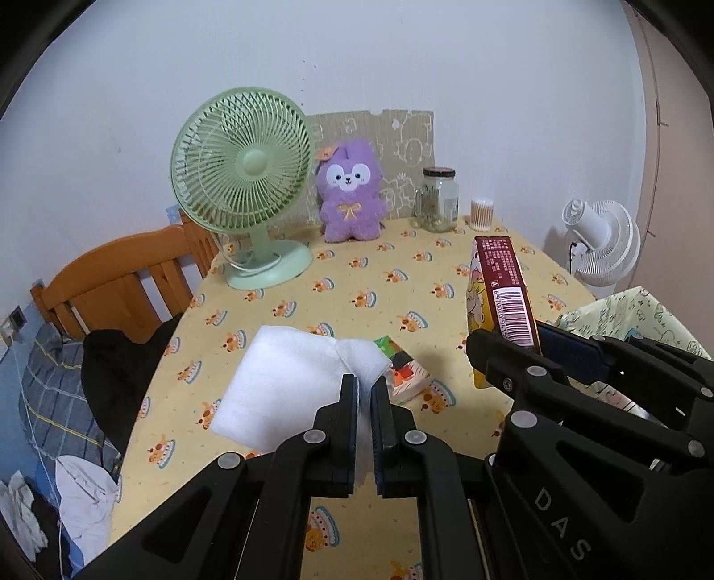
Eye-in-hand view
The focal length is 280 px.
Pixel (x=244, y=380) — depth? Round it. Answer: ~12 centimetres
How far is pixel (x=365, y=348) from me, looking through this camera? Round it. Answer: ~13 centimetres
Which one's nearer, pixel (x=441, y=107) or pixel (x=212, y=162)? Answer: pixel (x=212, y=162)
At what distance from the camera does pixel (x=265, y=217) appear? Round it. Answer: ~38 centimetres
